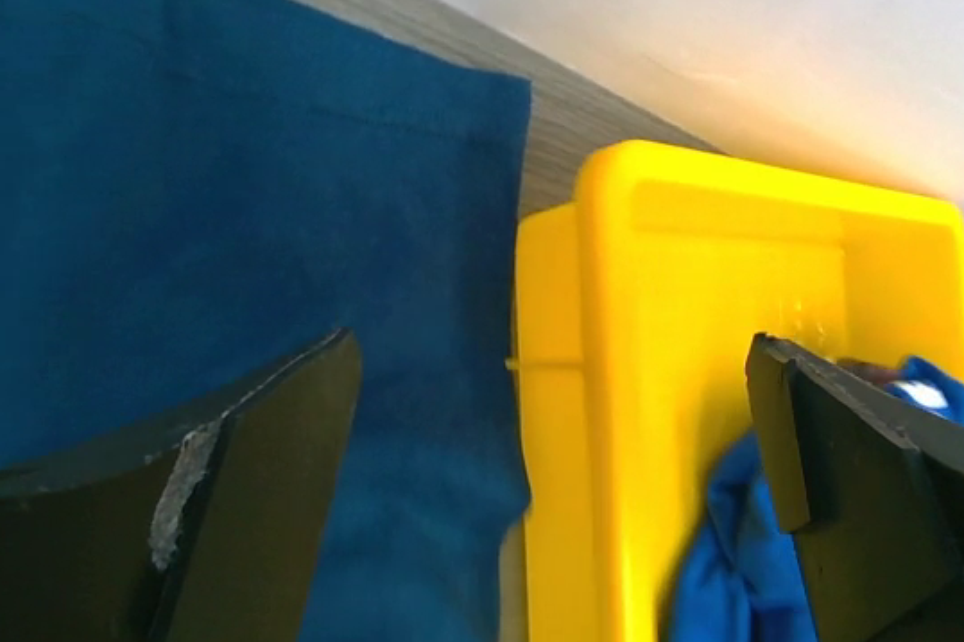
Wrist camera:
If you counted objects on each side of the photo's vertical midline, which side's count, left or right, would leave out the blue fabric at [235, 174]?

right

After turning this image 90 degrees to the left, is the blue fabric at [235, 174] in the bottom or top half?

bottom

